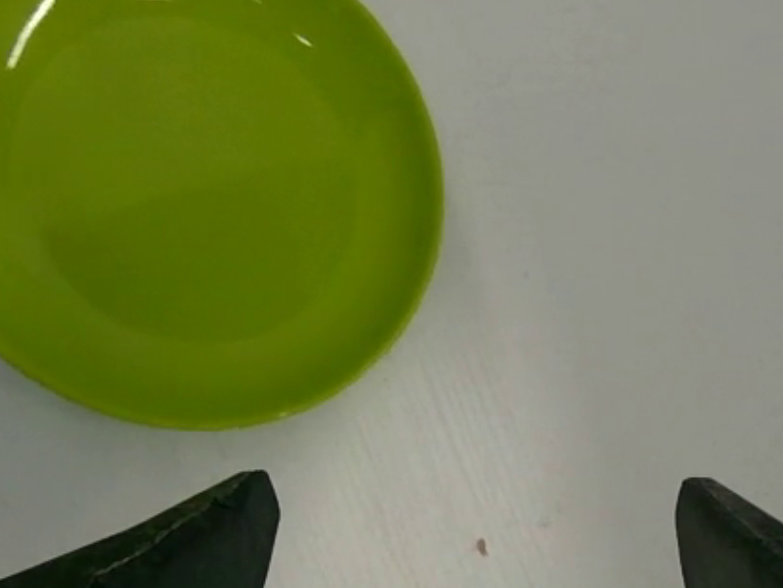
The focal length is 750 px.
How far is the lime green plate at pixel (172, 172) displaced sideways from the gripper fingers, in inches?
3.7 in left

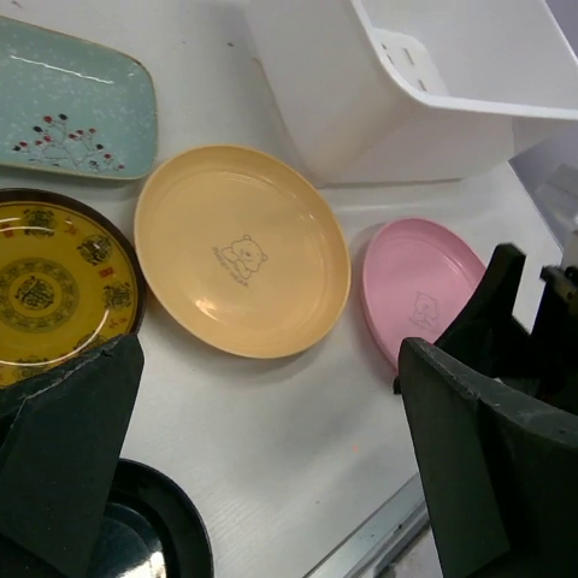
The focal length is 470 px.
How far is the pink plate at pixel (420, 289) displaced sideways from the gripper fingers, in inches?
6.0 in right

